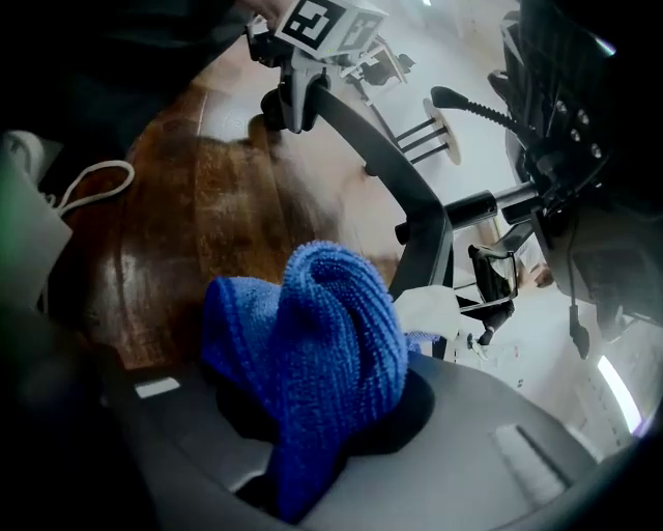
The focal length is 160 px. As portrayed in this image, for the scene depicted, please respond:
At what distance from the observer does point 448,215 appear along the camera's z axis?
225mm

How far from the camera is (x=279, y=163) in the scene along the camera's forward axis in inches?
8.14

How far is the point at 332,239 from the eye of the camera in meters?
0.250

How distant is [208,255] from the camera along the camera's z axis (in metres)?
0.117

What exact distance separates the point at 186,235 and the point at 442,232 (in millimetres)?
283

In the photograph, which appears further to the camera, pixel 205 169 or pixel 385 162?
pixel 385 162

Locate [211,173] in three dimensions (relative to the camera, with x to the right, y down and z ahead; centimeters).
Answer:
(-12.2, -9.3, 13.0)

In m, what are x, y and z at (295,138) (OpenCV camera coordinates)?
(-0.062, -0.238, 0.253)

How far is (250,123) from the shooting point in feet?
0.589

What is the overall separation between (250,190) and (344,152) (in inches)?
14.52

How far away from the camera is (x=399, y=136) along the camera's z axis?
1.953 meters

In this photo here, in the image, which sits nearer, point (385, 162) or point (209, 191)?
point (209, 191)

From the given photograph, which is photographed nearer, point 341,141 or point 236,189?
point 236,189

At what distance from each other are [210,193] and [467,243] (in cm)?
278.2

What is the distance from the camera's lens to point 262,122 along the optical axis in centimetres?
19.9

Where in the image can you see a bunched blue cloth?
(312, 347)

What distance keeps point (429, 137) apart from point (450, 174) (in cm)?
65.7

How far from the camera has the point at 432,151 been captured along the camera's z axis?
1.780m
